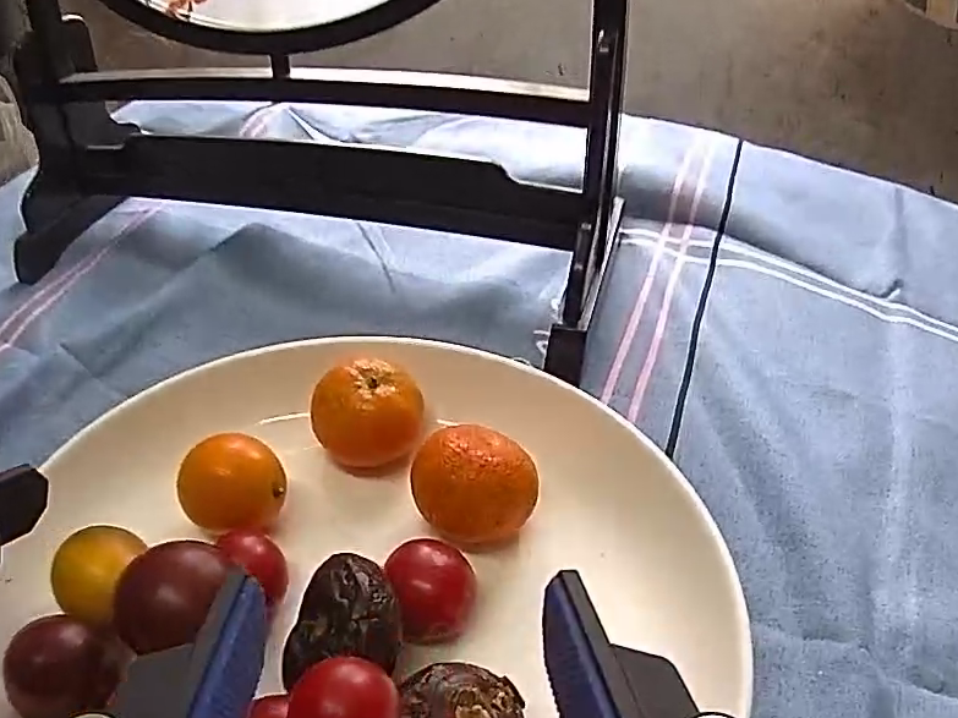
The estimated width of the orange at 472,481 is 4 centimetres.
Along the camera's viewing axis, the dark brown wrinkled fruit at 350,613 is 21 centimetres out.
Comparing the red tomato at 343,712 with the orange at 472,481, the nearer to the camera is the red tomato.
